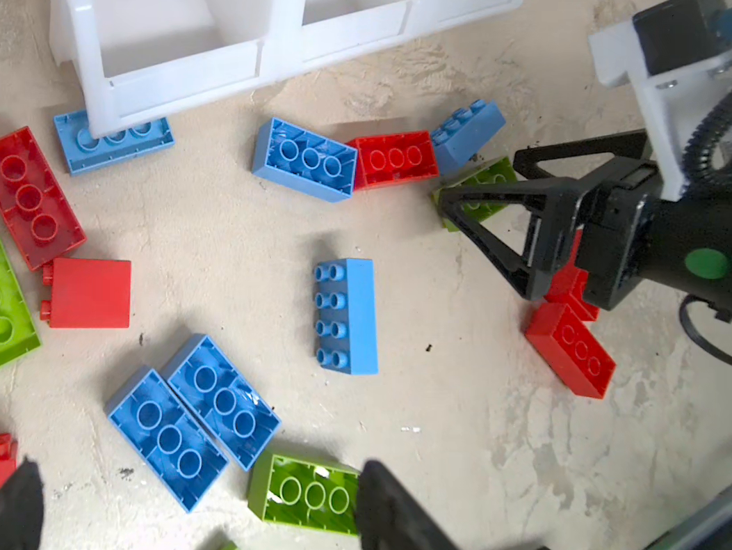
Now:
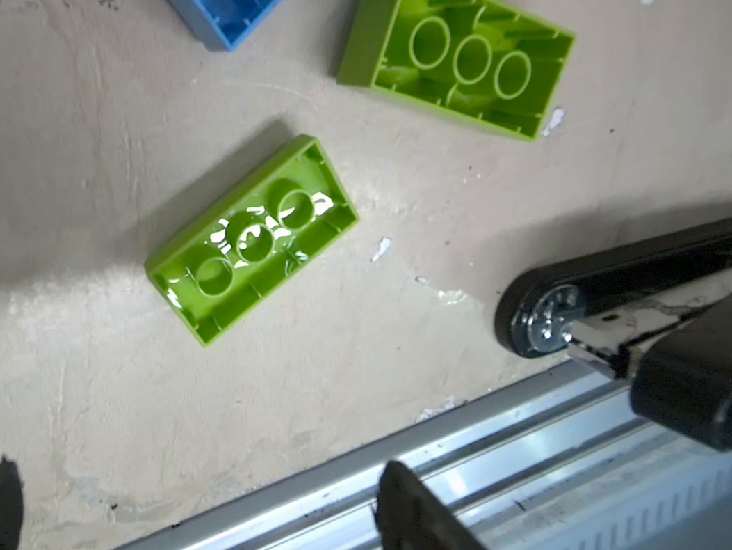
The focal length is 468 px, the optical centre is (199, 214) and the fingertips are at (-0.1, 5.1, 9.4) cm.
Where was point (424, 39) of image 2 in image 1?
[287, 488]
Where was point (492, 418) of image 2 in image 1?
out of view
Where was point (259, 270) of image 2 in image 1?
out of view
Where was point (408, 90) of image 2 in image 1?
[282, 518]
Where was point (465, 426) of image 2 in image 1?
out of view
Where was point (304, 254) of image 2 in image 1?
out of view
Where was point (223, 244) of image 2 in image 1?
out of view
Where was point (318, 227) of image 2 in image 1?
out of view
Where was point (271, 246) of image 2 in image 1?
out of view
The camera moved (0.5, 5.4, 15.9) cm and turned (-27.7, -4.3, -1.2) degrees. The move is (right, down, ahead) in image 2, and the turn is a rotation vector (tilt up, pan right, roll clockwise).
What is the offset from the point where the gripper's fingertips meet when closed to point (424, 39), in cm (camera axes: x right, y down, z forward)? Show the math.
Match in image 1: (287, 488)
Lens distortion: small, but non-square pixels can throw off triangulation
Estimated depth ~ 13.9 cm
Right of the camera ~ 6.7 cm
Down from the camera ~ -4.9 cm
Offset = (right, down, depth) - fingertips = (6.7, -4.9, 13.9) - (-0.1, 5.1, 9.4) = (6.8, -10.0, 4.5) cm
If I closed now, would that point be between the fingertips? no
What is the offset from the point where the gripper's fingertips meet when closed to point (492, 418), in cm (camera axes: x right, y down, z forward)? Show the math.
Match in image 1: out of view, so can't triangulate
Estimated depth ~ 21.7 cm
Right of the camera ~ 13.7 cm
Down from the camera ~ 8.9 cm
Offset = (right, down, depth) - fingertips = (13.7, 8.9, 21.7) - (-0.1, 5.1, 9.4) = (13.8, 3.8, 12.3) cm
If I closed now, would that point be between the fingertips? no
